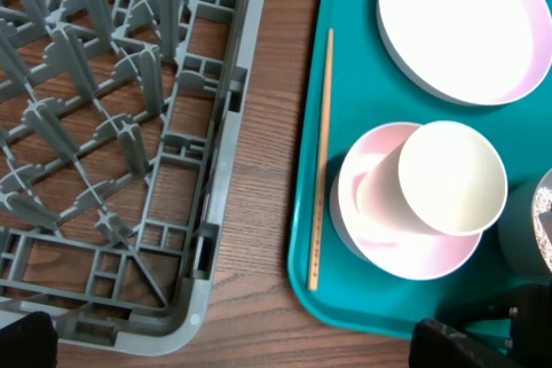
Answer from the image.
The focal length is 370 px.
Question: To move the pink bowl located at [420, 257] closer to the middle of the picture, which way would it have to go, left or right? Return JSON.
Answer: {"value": "left"}

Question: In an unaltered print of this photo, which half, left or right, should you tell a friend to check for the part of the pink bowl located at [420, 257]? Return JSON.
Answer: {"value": "right"}

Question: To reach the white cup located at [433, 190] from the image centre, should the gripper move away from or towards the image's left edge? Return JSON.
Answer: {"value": "away from"}

